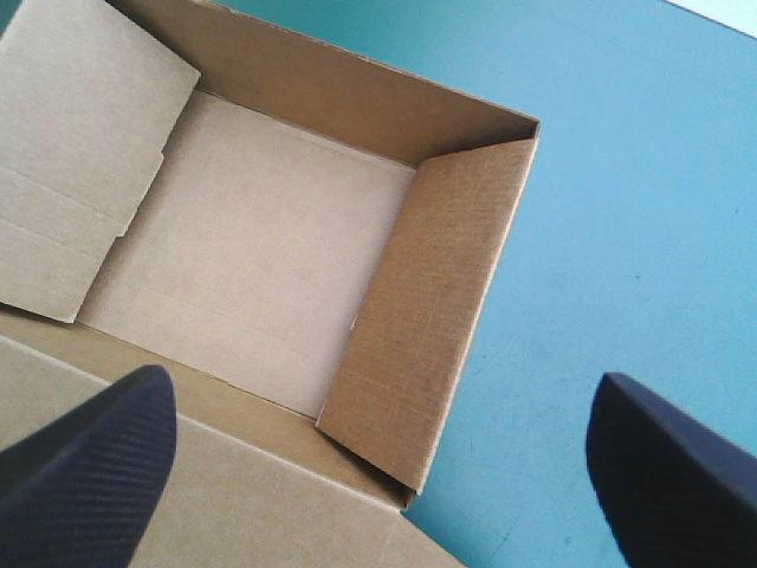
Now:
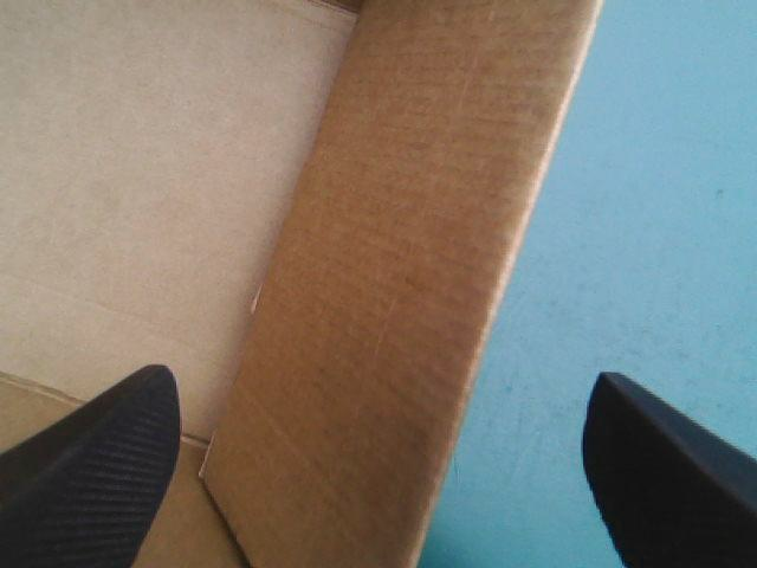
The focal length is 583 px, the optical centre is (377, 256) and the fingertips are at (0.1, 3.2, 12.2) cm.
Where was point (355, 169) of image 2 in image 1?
[416, 242]
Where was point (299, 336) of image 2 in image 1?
[383, 330]
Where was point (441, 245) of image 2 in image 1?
[462, 267]
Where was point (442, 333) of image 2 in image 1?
[462, 305]
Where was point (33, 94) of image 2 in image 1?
[229, 207]
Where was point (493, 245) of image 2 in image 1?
[486, 262]
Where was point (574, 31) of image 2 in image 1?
[520, 170]
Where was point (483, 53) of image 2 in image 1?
[481, 182]
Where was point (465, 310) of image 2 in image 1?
[473, 292]
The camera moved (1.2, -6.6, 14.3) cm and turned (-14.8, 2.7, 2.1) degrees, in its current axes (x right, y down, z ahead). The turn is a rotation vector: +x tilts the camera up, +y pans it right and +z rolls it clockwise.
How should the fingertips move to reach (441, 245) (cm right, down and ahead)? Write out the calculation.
In image 1: (462, 267)
Lens distortion: small
Corrected for the turn = (462, 267) rotated by (14.8, -2.7, -2.1) degrees = (434, 111)
Shift in y = 111 - 245 = -134 px
Pixels from centre = 111 - 256 = -145 px
Depth = (focal length · move down - pixels from centre · move ahead) / shift = (583 · (-6.6) - (-145) · 14.3) / (-134) = (-3847.8 - (-2073.5)) / (-134) = -1774.3 / (-134) = 13.2 cm
Right of the camera = (x - centre x) · depth / focal length = (441 - 377) · 13.2 / 583 = 1.4 cm
Down from the camera = (y - centre y) · depth / focal length = (245 - 256) · 13.2 / 583 = -0.2 cm
Offset = (right, down, depth) - fingertips = (1.4, -0.2, 13.2) - (0.1, 3.2, 12.2) = (1.3, -3.4, 1.0) cm
If I closed now, would that point be between the fingertips? no
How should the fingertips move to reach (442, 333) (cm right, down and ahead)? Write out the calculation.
In image 1: (462, 305)
Lens distortion: small
Corrected for the turn = (462, 305) rotated by (14.8, -2.7, -2.1) degrees = (434, 151)
Shift in y = 151 - 333 = -182 px
Pixels from centre = 151 - 256 = -105 px
Depth = (focal length · move down - pixels from centre · move ahead) / shift = (583 · (-6.6) - (-105) · 14.3) / (-182) = (-3847.8 - (-1501.5)) / (-182) = -2346.3 / (-182) = 12.9 cm
Right of the camera = (x - centre x) · depth / focal length = (442 - 377) · 12.9 / 583 = 1.4 cm
Down from the camera = (y - centre y) · depth / focal length = (333 - 256) · 12.9 / 583 = 1.7 cm
Offset = (right, down, depth) - fingertips = (1.4, 1.7, 12.9) - (0.1, 3.2, 12.2) = (1.3, -1.5, 0.7) cm
If I closed now, would that point be between the fingertips? maybe
